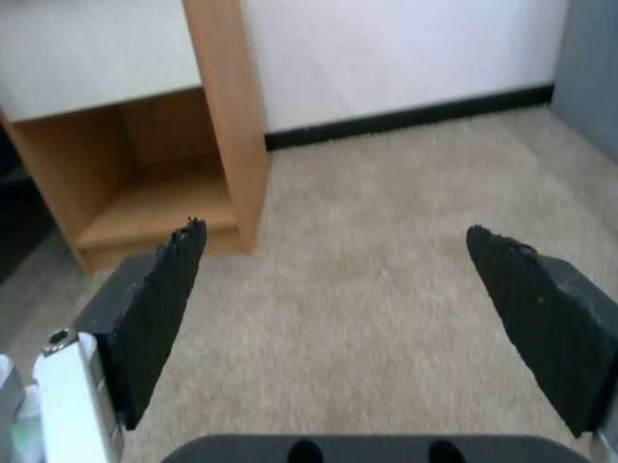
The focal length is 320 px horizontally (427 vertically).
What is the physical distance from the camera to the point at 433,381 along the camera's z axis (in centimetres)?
43.5

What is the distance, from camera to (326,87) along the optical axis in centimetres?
90.5

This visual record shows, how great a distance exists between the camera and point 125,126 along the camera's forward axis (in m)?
0.852

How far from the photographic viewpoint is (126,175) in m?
0.838

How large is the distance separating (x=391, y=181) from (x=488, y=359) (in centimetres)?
41.1

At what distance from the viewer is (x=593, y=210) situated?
1.985 ft

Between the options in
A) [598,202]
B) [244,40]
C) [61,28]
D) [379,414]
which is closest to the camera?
[379,414]

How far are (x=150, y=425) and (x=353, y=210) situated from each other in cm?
49.4

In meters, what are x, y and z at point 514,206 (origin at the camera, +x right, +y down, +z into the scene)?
(0.426, -0.043, 0.647)

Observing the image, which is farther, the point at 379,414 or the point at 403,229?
the point at 403,229

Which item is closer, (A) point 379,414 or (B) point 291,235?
(A) point 379,414

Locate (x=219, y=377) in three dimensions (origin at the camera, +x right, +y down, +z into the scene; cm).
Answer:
(-13.9, 16.9, 48.9)

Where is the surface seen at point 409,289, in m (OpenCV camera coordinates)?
(0.175, 0.073, 0.548)

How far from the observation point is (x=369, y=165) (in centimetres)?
84.3

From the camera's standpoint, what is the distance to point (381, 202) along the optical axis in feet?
2.386

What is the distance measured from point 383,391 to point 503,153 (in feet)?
1.982

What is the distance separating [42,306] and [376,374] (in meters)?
0.690

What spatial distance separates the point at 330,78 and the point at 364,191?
0.296m

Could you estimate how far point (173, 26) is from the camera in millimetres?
486

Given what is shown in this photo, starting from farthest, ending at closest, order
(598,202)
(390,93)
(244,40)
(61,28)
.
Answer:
(390,93)
(244,40)
(598,202)
(61,28)

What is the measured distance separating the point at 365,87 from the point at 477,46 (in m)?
0.309

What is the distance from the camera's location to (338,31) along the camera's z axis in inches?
33.27
